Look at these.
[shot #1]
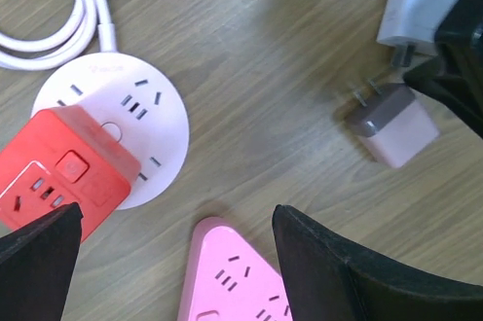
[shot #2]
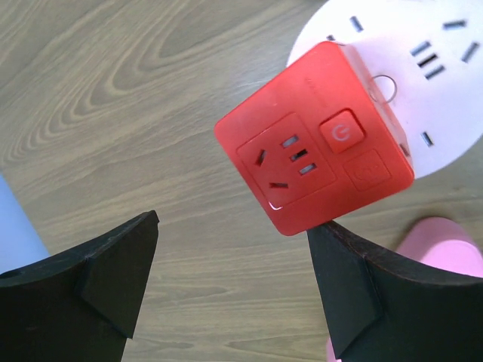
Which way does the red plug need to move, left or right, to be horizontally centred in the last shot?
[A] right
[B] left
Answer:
[B] left
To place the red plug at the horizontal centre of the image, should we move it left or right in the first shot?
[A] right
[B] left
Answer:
[A] right
